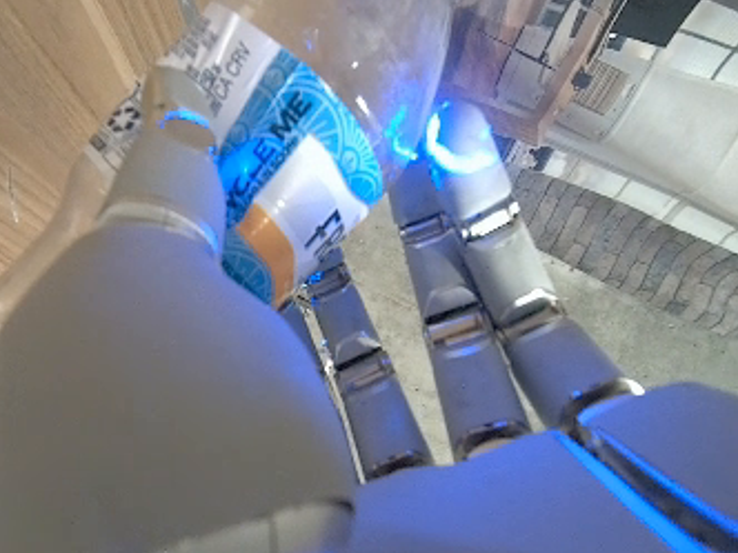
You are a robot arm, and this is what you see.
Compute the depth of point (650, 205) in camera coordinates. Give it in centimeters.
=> Maybe 79.0 cm.
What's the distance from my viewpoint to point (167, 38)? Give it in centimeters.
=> Approximately 39.7 cm.
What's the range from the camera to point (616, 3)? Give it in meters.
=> Its depth is about 0.601 m.
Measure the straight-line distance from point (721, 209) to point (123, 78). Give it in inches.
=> Around 28.7 in, point to point.
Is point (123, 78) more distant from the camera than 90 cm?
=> No
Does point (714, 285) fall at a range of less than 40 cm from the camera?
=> No
